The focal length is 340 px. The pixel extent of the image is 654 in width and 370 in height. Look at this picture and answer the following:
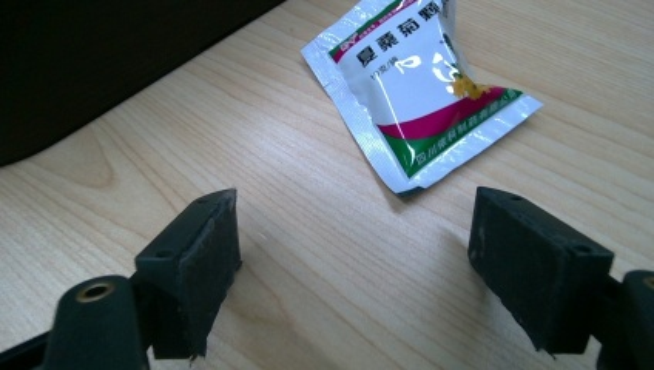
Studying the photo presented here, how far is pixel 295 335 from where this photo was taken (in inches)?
3.74

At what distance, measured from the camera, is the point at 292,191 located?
0.384ft

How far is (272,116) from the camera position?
133 mm

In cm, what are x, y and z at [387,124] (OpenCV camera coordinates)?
(2.3, -2.3, 12.2)

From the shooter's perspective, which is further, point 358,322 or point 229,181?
point 229,181

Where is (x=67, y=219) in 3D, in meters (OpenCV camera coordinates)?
(-0.087, 0.011, 0.111)

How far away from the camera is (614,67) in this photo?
0.489ft

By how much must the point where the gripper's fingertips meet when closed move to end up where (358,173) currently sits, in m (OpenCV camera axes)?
(0.003, -0.013, 0.008)

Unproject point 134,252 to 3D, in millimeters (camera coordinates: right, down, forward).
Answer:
(-61, 21, 106)

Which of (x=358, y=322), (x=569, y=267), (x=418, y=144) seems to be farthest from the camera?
(x=418, y=144)

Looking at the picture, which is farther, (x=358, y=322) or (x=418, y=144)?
(x=418, y=144)

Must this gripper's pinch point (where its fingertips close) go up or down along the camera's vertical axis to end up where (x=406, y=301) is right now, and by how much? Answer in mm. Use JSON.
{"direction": "down", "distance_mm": 26}

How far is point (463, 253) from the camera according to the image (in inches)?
4.21

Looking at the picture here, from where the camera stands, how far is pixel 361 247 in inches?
4.24

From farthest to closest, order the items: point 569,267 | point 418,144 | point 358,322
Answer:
point 418,144
point 358,322
point 569,267

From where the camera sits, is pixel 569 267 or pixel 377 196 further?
pixel 377 196

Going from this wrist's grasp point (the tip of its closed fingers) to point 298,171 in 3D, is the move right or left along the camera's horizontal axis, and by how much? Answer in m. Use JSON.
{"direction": "left", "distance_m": 0.019}

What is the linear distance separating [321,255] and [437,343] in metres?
0.042

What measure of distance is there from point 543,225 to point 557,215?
0.189ft

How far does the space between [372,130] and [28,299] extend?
4.84 inches

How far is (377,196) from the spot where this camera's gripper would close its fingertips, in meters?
0.011

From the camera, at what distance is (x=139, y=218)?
11.2 cm

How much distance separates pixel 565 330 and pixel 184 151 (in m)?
0.123

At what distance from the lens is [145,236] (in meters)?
0.109

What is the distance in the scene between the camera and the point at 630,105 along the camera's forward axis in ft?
0.453

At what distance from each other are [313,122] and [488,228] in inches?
2.96

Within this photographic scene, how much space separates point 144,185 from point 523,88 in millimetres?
156
